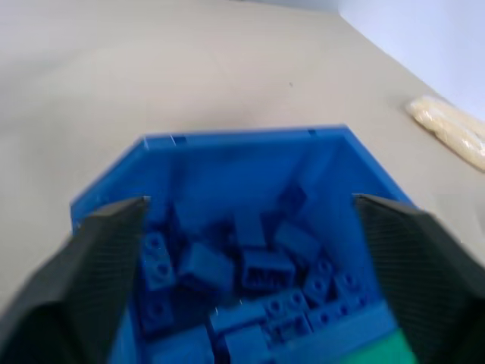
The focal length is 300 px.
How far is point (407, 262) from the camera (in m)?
0.072
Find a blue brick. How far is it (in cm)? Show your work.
Pixel: (292, 239)
Endpoints: (277, 229), (316, 258)
Size in pixels = sqrt((316 - 277)^2 + (258 - 229)^2) = 49 px
Physical size ≈ 3.3 cm
Distance = focal length * physical size / size in pixels = 300 * 3.3 / 49 = 20.2 cm
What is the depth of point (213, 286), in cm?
17.8
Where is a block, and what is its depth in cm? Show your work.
Pixel: (268, 271)
Endpoints: (242, 269), (294, 272)
Size in pixels = sqrt((294 - 242)^2 + (272 - 269)^2) = 52 px
Physical size ≈ 3.5 cm
Distance = focal length * physical size / size in pixels = 300 * 3.5 / 52 = 20.2 cm
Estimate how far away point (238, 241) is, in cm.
19.9
